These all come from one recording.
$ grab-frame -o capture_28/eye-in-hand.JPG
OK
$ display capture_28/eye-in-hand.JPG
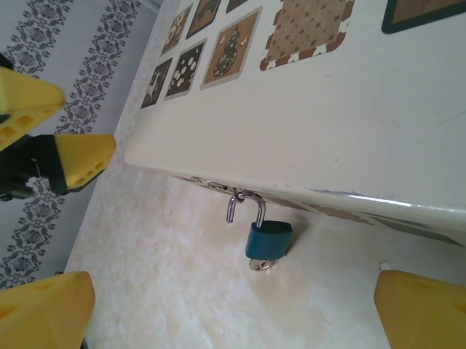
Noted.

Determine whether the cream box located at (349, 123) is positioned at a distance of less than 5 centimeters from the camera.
No
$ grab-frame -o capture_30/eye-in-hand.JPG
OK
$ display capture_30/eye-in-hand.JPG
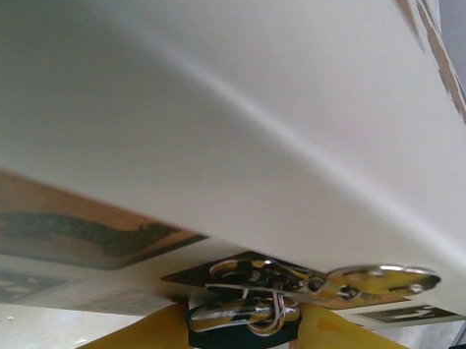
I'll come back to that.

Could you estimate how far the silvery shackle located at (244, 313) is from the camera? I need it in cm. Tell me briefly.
Roughly 7.8 centimeters from the viewpoint.
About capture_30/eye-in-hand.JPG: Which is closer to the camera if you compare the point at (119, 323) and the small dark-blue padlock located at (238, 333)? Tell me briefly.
Looks like the small dark-blue padlock located at (238, 333).
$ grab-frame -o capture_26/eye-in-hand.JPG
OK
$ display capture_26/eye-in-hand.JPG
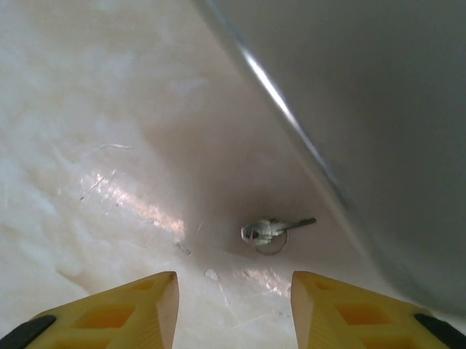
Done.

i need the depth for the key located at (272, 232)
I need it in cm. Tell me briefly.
About 11.8 centimeters.
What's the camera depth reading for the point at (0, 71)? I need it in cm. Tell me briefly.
Looks like 12.1 centimeters.
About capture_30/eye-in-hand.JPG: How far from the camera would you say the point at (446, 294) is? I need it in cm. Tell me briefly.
Maybe 8.1 centimeters.
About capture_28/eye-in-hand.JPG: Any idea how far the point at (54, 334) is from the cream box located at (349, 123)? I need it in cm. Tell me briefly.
Approximately 9.7 centimeters.
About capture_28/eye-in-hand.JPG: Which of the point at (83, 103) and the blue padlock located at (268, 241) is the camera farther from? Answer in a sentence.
That would be the point at (83, 103).
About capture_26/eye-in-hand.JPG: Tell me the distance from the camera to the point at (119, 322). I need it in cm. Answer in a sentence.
It's roughly 7.2 centimeters from the lens.
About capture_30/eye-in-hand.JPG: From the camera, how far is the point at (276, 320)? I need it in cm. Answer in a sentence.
It's roughly 8.0 centimeters from the lens.
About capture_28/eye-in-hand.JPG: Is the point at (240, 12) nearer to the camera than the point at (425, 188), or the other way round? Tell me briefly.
the point at (425, 188)
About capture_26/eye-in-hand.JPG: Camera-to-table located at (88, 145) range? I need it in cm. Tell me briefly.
Roughly 12.2 centimeters.
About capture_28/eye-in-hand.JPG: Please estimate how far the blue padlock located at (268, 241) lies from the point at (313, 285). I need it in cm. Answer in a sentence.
My estimate is 3.5 centimeters.
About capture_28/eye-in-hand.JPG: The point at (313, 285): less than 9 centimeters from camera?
No
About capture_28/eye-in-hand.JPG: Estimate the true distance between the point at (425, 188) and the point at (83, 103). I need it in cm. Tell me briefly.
About 75.0 centimeters, straight-line.
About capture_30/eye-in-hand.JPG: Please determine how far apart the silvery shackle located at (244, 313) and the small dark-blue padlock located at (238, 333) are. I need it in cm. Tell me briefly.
About 0.9 centimeters, straight-line.
